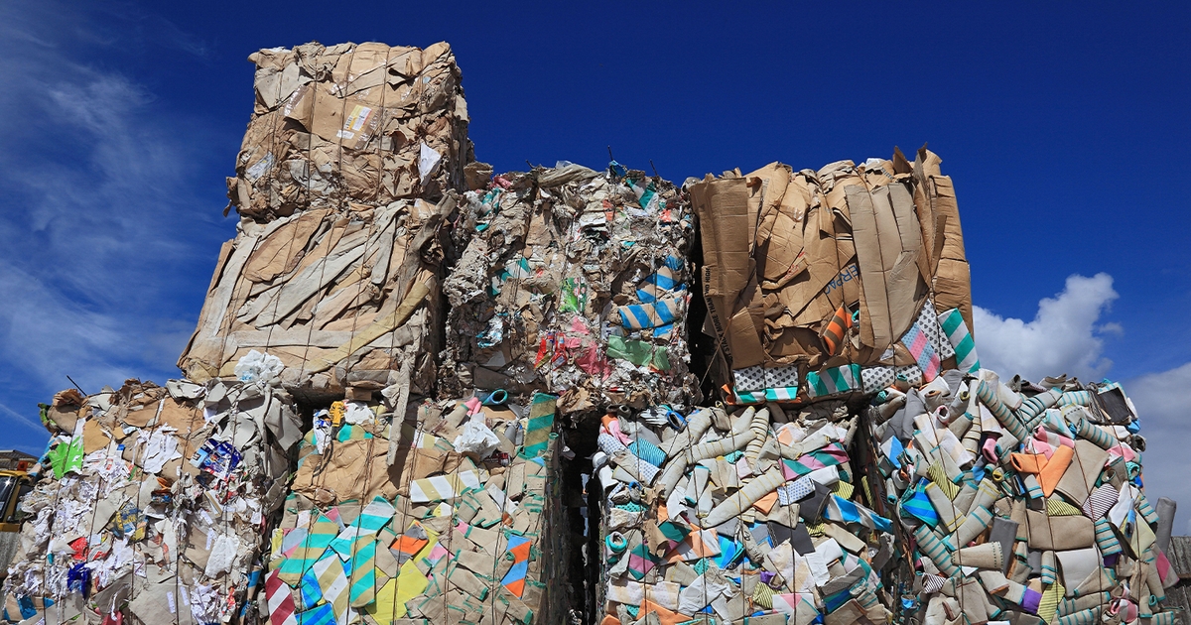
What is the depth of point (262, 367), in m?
2.863
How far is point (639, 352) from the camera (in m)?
2.756
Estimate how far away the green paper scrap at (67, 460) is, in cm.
278.1
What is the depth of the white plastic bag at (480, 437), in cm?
270.5
